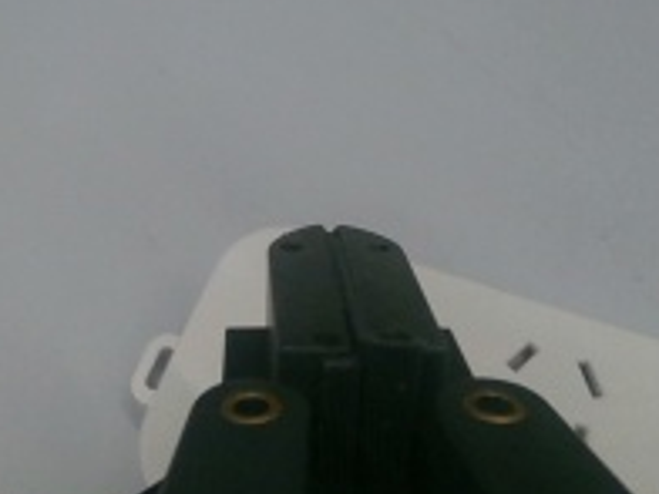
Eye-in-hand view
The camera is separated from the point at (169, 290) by 18.4 centimetres.
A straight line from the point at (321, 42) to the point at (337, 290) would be 17.1 centimetres long.
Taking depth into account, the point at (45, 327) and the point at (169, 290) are 3.2 centimetres apart.
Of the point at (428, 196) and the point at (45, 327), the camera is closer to the point at (45, 327).
